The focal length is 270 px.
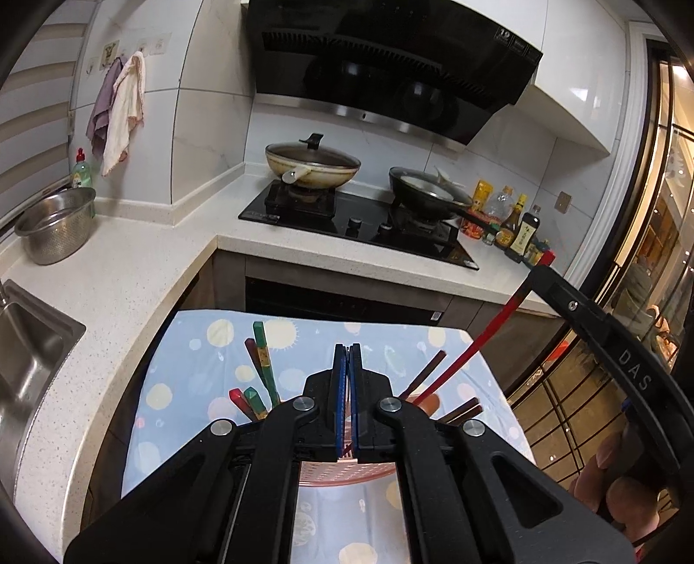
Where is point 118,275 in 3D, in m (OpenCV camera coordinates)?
(-0.462, -0.013, 0.390)

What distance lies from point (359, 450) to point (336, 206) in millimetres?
920

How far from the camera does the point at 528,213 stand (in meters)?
0.92

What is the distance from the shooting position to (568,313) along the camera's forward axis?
10.7 centimetres

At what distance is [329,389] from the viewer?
0.09 metres

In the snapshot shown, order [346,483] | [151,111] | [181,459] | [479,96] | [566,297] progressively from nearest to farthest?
[181,459]
[566,297]
[346,483]
[151,111]
[479,96]

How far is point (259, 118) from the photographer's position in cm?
93.3

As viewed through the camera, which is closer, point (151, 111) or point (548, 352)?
point (151, 111)

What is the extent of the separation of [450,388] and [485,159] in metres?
1.06

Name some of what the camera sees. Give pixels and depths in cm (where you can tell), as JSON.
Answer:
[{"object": "steel sink", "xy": [26, 346]}, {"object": "steel colander bowl", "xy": [57, 229]}, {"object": "blue tablecloth", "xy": [198, 360], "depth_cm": 38.0}, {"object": "green dish-soap bottle", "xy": [82, 171]}]

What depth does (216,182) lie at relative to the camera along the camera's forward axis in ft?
2.59

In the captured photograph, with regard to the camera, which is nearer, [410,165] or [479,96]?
[479,96]

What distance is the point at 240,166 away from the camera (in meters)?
0.98

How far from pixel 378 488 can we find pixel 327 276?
511 mm

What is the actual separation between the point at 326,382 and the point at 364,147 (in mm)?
1113

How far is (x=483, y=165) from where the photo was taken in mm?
1052

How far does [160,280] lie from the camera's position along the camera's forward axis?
0.42 metres

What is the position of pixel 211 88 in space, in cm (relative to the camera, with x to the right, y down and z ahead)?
(-38.4, -54.4, 53.0)
